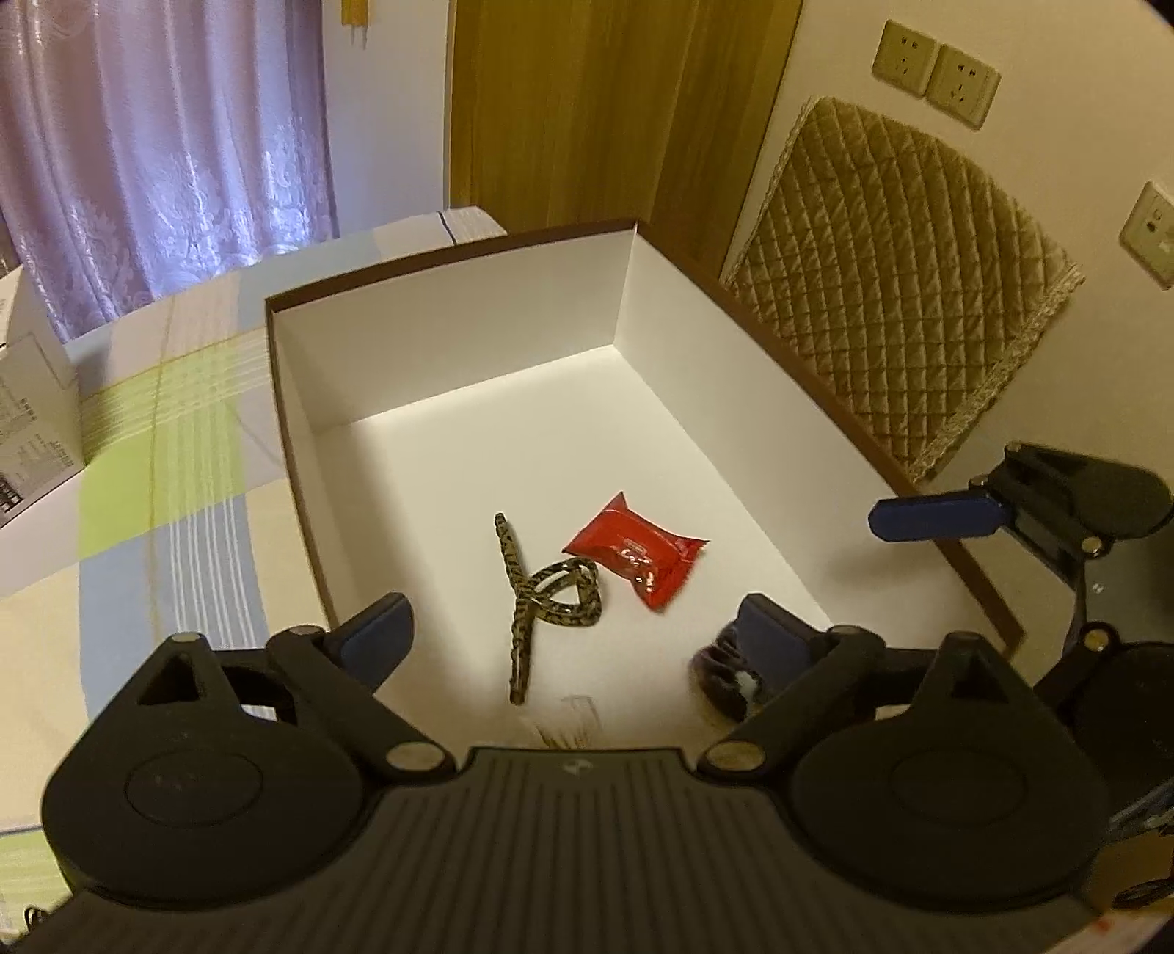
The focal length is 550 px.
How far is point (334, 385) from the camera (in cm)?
32.2
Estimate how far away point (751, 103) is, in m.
0.641
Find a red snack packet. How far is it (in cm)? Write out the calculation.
Location: (621, 541)
Edge pixels: (593, 518), (684, 578)
Size in the image = sqrt((684 - 593)^2 + (578 - 518)^2) = 109 px
Actual size: about 6.2 cm
Depth = focal length * actual size / size in the image = 550 * 6.2 / 109 = 31.3 cm
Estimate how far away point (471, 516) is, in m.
0.324
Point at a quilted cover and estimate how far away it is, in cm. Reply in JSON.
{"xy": [886, 256], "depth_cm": 57.1}
